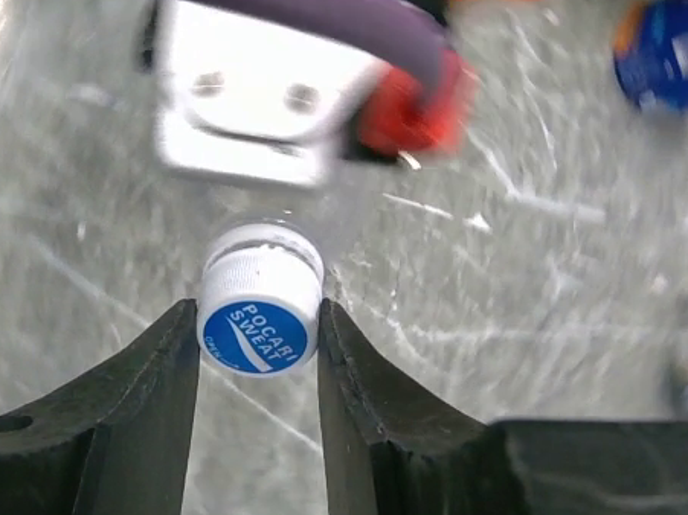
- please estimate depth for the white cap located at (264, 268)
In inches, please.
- 5.4 inches
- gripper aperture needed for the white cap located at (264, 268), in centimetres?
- 2.7 centimetres
